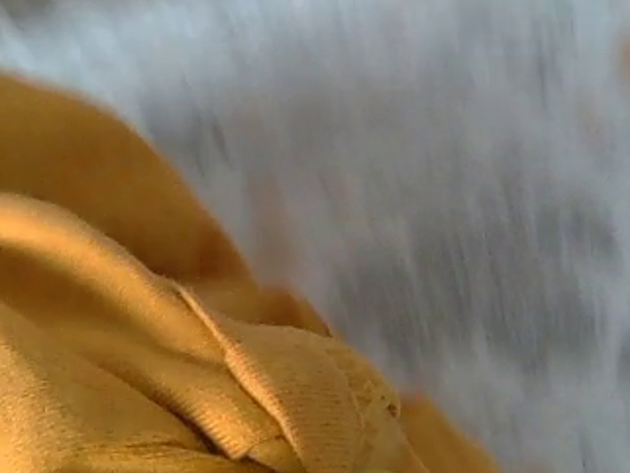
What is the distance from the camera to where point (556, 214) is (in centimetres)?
39.2

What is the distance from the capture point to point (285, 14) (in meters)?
0.527

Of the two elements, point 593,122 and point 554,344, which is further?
point 593,122

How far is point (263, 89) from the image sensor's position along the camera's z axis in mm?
496

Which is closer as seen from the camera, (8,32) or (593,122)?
(593,122)

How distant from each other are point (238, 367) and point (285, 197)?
360 mm

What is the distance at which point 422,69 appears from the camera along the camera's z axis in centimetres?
46.6

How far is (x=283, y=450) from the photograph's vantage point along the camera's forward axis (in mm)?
85

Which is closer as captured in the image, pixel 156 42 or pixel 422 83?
pixel 422 83

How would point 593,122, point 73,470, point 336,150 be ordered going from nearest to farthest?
point 73,470 → point 593,122 → point 336,150

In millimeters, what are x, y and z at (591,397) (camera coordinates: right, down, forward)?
(124, 72, 343)

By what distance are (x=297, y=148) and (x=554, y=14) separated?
0.576 feet

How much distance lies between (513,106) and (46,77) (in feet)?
1.127

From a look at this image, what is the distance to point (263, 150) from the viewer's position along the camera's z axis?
471mm

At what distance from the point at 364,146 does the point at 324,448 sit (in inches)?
14.79

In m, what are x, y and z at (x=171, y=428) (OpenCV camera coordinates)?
(-0.017, 0.023, 0.092)

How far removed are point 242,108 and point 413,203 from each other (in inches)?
5.51

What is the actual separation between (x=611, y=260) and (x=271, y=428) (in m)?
0.322

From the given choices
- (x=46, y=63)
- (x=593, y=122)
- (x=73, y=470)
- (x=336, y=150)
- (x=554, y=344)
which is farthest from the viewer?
(x=46, y=63)

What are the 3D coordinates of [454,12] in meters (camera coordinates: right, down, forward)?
(0.089, -0.142, 0.482)

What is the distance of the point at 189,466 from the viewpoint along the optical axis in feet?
0.294

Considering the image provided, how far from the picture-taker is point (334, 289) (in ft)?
1.338

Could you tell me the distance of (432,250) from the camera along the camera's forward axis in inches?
15.85
